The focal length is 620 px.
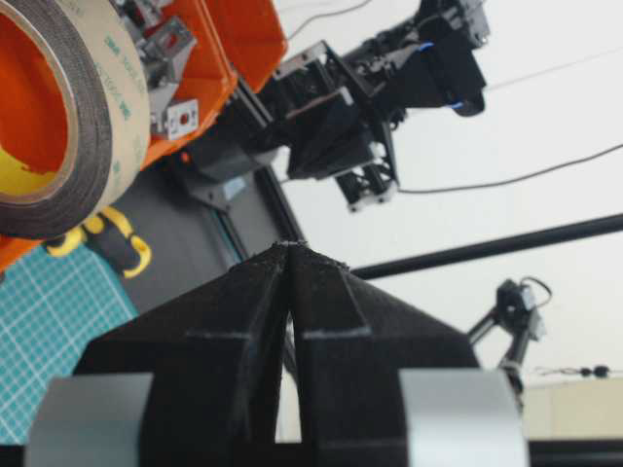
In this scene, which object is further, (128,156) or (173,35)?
(173,35)

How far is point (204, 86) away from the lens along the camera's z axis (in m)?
0.374

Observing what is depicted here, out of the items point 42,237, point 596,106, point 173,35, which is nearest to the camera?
point 42,237

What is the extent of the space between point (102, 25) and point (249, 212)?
696mm

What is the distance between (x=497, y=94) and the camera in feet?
4.690

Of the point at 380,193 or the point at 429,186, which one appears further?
the point at 429,186

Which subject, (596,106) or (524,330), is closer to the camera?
(524,330)

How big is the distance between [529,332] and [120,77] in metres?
0.896

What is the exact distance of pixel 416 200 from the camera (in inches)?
64.22

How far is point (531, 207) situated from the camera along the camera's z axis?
1531mm

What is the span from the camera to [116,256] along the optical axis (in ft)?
1.343

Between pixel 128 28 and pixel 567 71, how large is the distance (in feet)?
4.073

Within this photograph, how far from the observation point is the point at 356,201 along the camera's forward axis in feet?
1.845

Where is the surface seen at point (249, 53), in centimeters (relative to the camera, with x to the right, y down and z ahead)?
(-3.7, -13.2, 46.2)

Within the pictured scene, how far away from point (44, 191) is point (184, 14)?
161 mm

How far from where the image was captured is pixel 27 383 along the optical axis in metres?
0.539

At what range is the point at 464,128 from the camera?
59.12 inches

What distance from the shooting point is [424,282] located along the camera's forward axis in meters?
1.805

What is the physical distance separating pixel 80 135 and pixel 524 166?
141.5 centimetres

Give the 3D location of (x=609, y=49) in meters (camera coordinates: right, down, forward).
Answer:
(0.659, -0.384, 1.308)

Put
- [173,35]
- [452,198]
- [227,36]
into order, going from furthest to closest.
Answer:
[452,198] → [227,36] → [173,35]

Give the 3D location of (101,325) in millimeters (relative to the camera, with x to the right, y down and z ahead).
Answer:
(-200, 97, 625)

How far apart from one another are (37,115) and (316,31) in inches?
43.08
